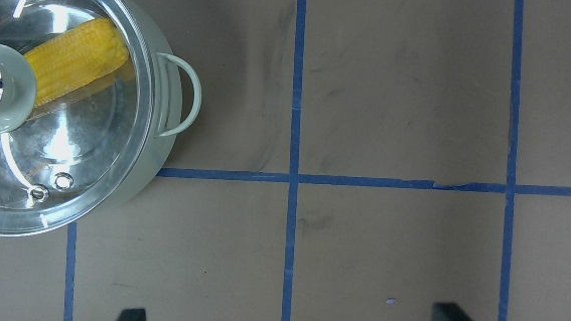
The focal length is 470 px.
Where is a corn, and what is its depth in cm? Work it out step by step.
Pixel: (89, 52)
Endpoints: (60, 34), (85, 85)
Apparent span = √((85 - 60)² + (85 - 34)²) = 57 px
True span ≈ 5.2 cm
Distance = focal length × true span / apparent span = 470 × 5.2 / 57 = 42.9 cm
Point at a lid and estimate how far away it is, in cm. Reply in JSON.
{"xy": [17, 166], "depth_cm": 41.8}
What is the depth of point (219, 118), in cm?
51.0
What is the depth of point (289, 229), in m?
0.510
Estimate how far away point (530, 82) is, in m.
0.501
